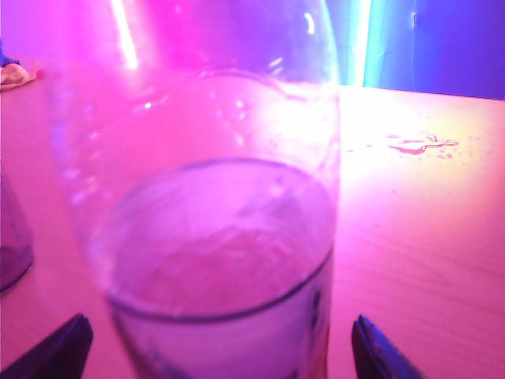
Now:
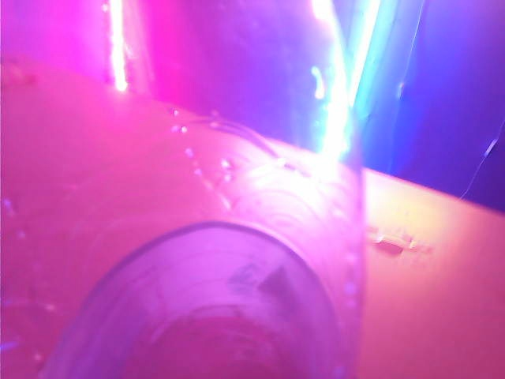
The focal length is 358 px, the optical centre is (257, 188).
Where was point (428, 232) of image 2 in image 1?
[452, 128]
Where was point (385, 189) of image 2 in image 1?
[404, 101]
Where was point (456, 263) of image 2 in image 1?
[483, 148]
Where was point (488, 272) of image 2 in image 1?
out of view
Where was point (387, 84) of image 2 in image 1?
[399, 15]
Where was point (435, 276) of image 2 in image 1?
[462, 162]
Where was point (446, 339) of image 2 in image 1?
[477, 209]
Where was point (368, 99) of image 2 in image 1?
[380, 36]
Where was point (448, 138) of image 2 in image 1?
[472, 58]
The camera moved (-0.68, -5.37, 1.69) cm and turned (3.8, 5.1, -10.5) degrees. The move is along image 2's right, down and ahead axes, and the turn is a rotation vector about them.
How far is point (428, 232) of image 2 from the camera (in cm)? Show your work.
Same point in image 1: (452, 128)
Lens distortion: small
Corrected for the turn = (452, 128) rotated by (-3.8, -5.1, 10.5) degrees = (417, 186)
Disparity in y = 186 - 232 = -46 px
Pixels from centre = 186 - 188 = -2 px
Depth = (focal length * move down - pixels from centre * move ahead) / disparity = (358 * (-5.37) - (-2) * 1.69) / (-46) = (-1922.46 - (-3.38)) / (-46) = -1919.08 / (-46) = 41.7 cm
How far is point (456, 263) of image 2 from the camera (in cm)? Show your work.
Same point in image 1: (483, 148)
Lens distortion: small
Corrected for the turn = (483, 148) rotated by (-3.8, -5.1, 10.5) degrees = (442, 210)
Disparity in y = 210 - 263 = -53 px
Pixels from centre = 210 - 188 = 22 px
Depth = (focal length * move down - pixels from centre * move ahead) / disparity = (358 * (-5.37) - 22 * 1.69) / (-53) = (-1922.46 - 37.18) / (-53) = -1959.64 / (-53) = 37.0 cm
